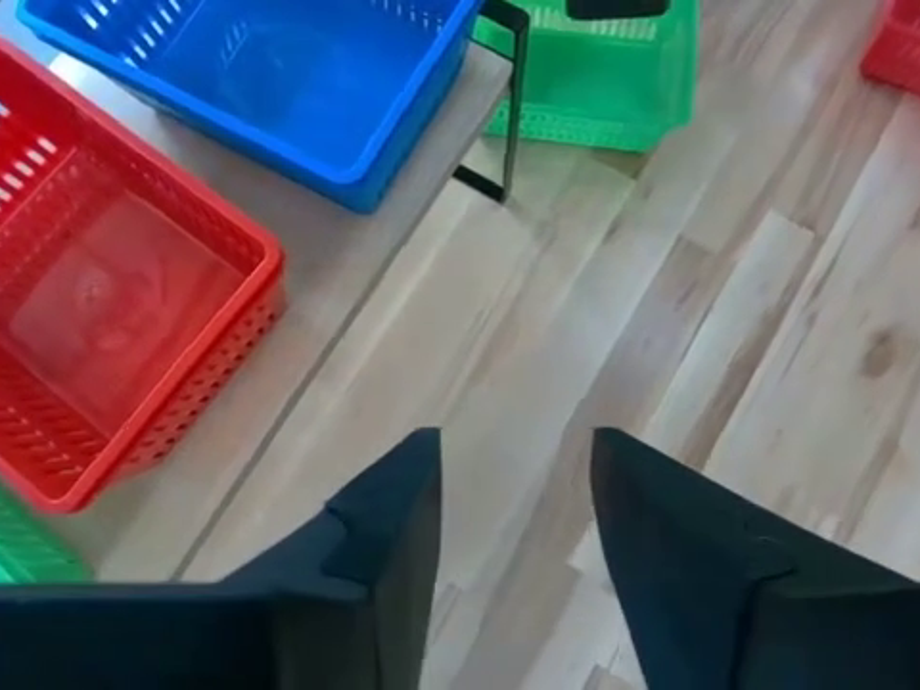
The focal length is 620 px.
(1) to point at the green basket near (612, 68) how must the gripper move in left right and up down
A. 0.091 m left and 0.095 m down
B. 0.091 m right and 0.095 m down
C. 0.091 m right and 0.095 m up
D. 0.091 m left and 0.095 m up
Solution: C. 0.091 m right and 0.095 m up
(2) The blue basket near (309, 79) — how much sideways and how much up or down to line up?
A. 0.084 m left and 0.075 m up
B. 0.084 m left and 0.075 m down
C. 0.084 m right and 0.075 m up
D. 0.084 m right and 0.075 m down
Solution: A. 0.084 m left and 0.075 m up
(3) In which direction and by how much should the end effector translate sideways to align with the red basket near (68, 280)?
A. 0.187 m right
B. 0.187 m left
Solution: B. 0.187 m left
(4) How far does the hand need to go straight ahead to be even with the blue basket near (309, 79)?
A. 0.450 m
B. 0.209 m
Solution: B. 0.209 m
(5) After going 0.13 m forward, am I still short of the red basket near (68, 280)?
A. Yes
B. No
Solution: A. Yes
